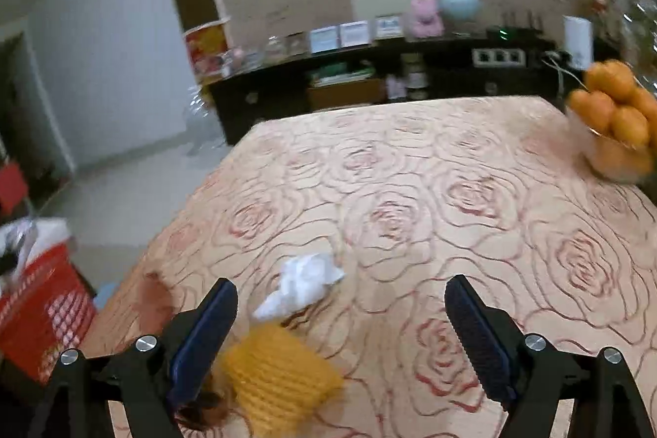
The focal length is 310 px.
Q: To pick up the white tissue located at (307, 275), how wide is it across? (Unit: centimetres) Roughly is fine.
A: Around 3 cm, I'd say.
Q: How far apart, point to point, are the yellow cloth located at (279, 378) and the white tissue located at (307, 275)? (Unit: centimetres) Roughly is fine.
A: About 8 cm, straight-line.
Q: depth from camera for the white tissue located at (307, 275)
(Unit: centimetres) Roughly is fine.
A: The white tissue located at (307, 275) sits about 23 cm away.
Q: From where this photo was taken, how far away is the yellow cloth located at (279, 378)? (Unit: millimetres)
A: I'd estimate 169 mm.
